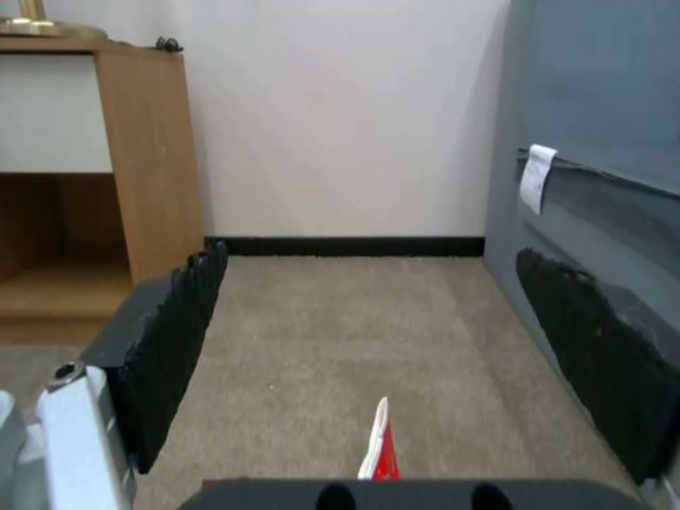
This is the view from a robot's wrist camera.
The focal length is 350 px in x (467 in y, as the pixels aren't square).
- please estimate depth for pixel [597, 117]
I need it in mm.
- 761 millimeters
- please estimate depth for pixel [241, 342]
I need it in mm.
- 728 millimeters
- please estimate depth for pixel [573, 86]
I need it in mm.
- 759 millimeters
- please estimate depth for pixel [371, 137]
I need it in mm.
- 965 millimeters
- please estimate depth for pixel [610, 46]
I need it in mm.
- 737 millimeters
- please estimate depth for pixel [644, 227]
I need it in mm.
- 423 millimeters
- depth from camera for pixel [353, 395]
I need it in mm.
- 611 millimeters
- Checking: how far is pixel [610, 46] from pixel [353, 395]? I need it in mm.
- 777 millimeters
